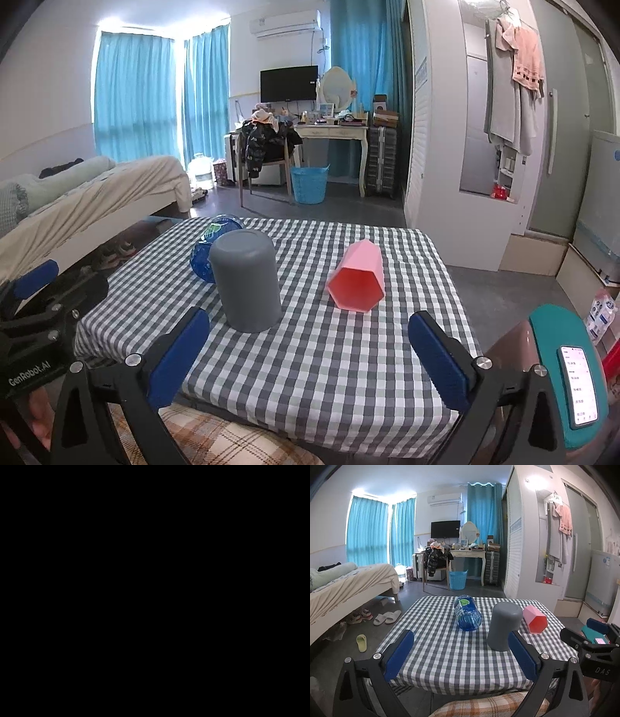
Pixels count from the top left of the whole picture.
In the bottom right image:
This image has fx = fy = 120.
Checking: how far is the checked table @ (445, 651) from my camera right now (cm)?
24.7 cm
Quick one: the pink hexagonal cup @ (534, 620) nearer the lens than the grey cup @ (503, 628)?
no
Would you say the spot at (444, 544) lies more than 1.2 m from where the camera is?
yes
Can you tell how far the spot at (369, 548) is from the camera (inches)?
87.9 in
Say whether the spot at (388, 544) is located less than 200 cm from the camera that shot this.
no
